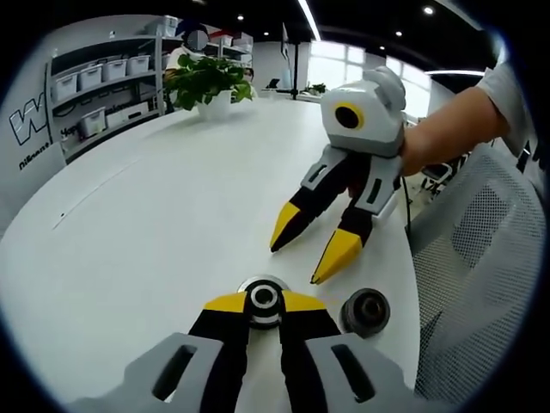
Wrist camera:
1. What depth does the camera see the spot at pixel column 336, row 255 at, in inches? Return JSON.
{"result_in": 4.9}
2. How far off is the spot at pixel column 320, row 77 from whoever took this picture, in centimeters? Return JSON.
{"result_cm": 396.2}
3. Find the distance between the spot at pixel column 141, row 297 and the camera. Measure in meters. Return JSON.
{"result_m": 0.122}
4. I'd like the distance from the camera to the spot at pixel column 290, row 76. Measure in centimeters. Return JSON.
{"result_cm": 159.6}
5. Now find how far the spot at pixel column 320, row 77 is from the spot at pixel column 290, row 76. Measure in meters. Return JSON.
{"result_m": 3.450}
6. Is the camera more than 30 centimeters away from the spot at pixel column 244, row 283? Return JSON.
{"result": false}
